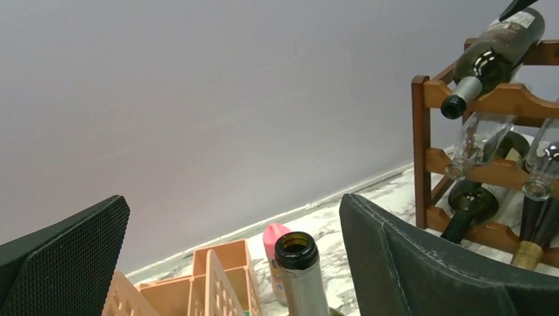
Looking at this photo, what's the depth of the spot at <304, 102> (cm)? 71.0 cm
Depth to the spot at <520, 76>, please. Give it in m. 0.903 m
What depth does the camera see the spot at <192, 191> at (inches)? 27.1 in
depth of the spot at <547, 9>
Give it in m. 0.802 m
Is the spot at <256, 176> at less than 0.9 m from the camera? yes
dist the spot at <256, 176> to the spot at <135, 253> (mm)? 275 mm
